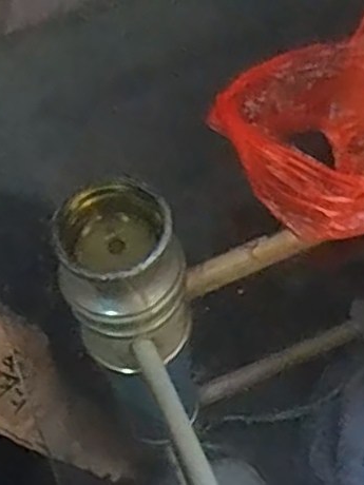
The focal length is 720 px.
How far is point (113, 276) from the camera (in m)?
0.44
